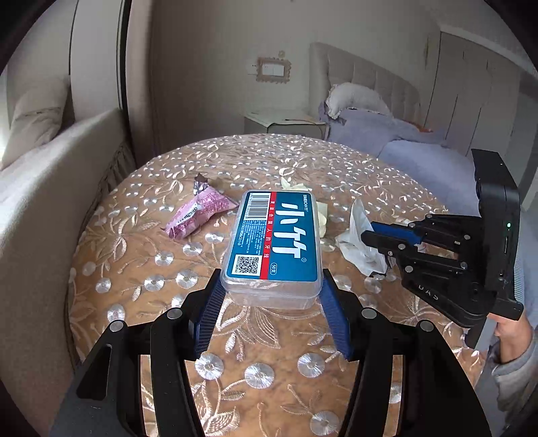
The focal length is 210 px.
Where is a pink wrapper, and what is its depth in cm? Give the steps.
Location: (208, 202)
Edge pixels: (191, 200), (204, 223)
Span in the image = √((204 - 191)² + (223 - 200)²) = 26 px
Physical span ≈ 3.5 cm
Distance from the camera = focal length · physical span / span in the image = 210 · 3.5 / 26 = 28.3 cm
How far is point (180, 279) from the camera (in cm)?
20.7
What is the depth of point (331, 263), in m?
0.244
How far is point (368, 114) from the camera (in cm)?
119.0
